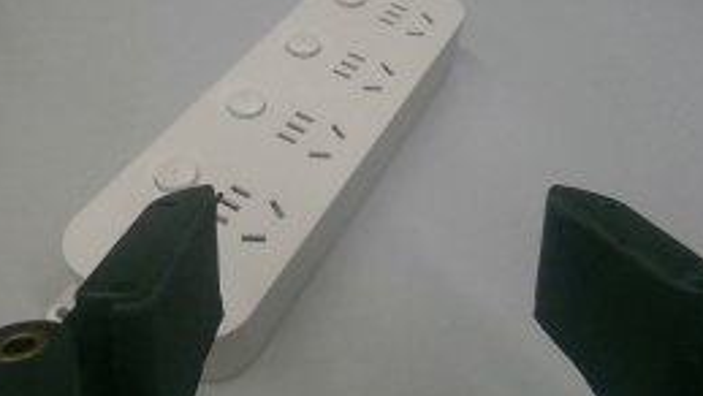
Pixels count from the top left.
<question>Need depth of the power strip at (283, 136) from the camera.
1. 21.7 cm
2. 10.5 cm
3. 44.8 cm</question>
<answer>1. 21.7 cm</answer>
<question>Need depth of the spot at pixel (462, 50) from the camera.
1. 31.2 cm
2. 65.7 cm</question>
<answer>1. 31.2 cm</answer>
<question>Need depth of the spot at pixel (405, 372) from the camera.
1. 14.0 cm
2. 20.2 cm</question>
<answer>2. 20.2 cm</answer>
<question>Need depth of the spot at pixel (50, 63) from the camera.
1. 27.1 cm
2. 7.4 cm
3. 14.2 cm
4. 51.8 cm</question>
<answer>1. 27.1 cm</answer>
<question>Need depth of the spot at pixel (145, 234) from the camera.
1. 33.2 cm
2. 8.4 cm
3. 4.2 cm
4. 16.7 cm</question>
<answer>2. 8.4 cm</answer>
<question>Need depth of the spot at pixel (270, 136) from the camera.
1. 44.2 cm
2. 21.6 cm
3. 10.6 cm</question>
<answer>2. 21.6 cm</answer>
